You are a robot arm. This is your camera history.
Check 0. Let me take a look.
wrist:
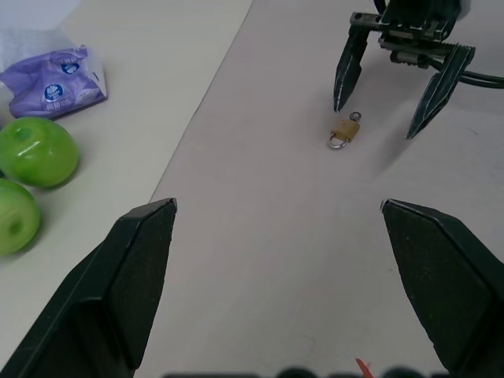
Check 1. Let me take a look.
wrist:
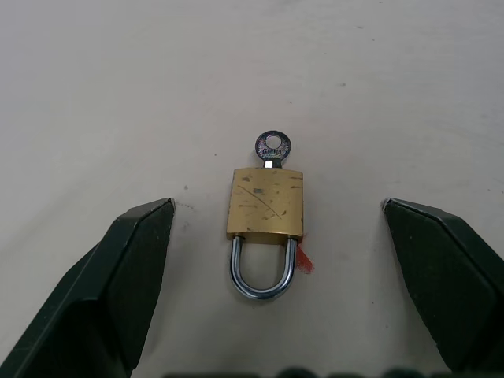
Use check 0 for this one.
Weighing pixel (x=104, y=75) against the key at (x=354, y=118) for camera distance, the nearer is the key at (x=354, y=118).
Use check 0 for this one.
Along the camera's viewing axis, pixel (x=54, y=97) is 14.3 inches out.
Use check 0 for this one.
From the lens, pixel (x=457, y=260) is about 2.7 inches away.
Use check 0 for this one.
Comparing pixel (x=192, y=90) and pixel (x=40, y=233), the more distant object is pixel (x=192, y=90).
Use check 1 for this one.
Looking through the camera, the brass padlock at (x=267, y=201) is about 3.7 inches away.
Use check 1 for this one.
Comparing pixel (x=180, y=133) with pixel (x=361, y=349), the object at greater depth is pixel (x=180, y=133).
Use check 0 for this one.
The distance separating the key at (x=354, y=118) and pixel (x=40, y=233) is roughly 12.7 inches.
